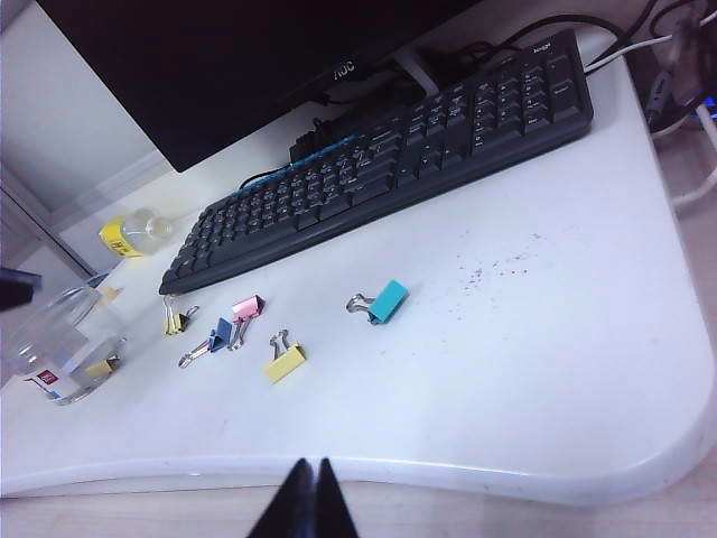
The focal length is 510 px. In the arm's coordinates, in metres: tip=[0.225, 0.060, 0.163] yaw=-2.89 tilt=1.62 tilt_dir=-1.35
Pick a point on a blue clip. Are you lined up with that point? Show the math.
Blue clip: at (220, 335)
Where the gripper would land if it went straight down: below the image
Error right in the image ~ -0.170 m
Error up in the image ~ 0.254 m
Image right, in the arm's axes = (cos(yaw), sin(yaw)) = (cos(-2.89), sin(-2.89)) = (-0.969, -0.249)
Image up, in the arm's axes = (-sin(yaw), cos(yaw)) = (0.249, -0.969)
Move = error right * image right + error up * image up = -0.170 * (-0.969, -0.249) + 0.254 * (0.249, -0.969) = (0.228, -0.204) m
New position = tip + move = (0.225, 0.060) + (0.228, -0.204) = (0.453, -0.144) m
Length of the move = sqrt(0.228**2 + (-0.204)**2) = 0.306 m
Lined up (within 0.02 m)? 0.306 >= 0.02, so no
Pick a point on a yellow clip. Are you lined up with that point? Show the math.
Yellow clip: at (285, 363)
Where the gripper would land if it went straight down: below the image
Error right in the image ~ -0.100 m
Error up in the image ~ 0.185 m
Image right, in the arm's axes = (cos(yaw), sin(yaw)) = (cos(-2.89), sin(-2.89)) = (-0.969, -0.249)
Image up, in the arm's axes = (-sin(yaw), cos(yaw)) = (0.249, -0.969)
Move = error right * image right + error up * image up = -0.100 * (-0.969, -0.249) + 0.185 * (0.249, -0.969) = (0.143, -0.154) m
New position = tip + move = (0.225, 0.060) + (0.143, -0.154) = (0.368, -0.094) m
Length of the move = sqrt(0.143**2 + (-0.154)**2) = 0.210 m
Lined up (within 0.02 m)? 0.210 >= 0.02, so no
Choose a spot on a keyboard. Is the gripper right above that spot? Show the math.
Keyboard: at (499, 118)
Where the gripper would land if it went straight down: below the image
Error right in the image ~ 0.087 m
Error up in the image ~ 0.316 m
Image right, in the arm's axes = (cos(yaw), sin(yaw)) = (cos(-2.89), sin(-2.89)) = (-0.969, -0.249)
Image up, in the arm's axes = (-sin(yaw), cos(yaw)) = (0.249, -0.969)
Move = error right * image right + error up * image up = 0.087 * (-0.969, -0.249) + 0.316 * (0.249, -0.969) = (-0.006, -0.328) m
New position = tip + move = (0.225, 0.060) + (-0.006, -0.328) = (0.219, -0.268) m
Length of the move = sqrt((-0.006)**2 + (-0.328)**2) = 0.328 m
Lined up (within 0.02 m)? 0.328 >= 0.02, so no
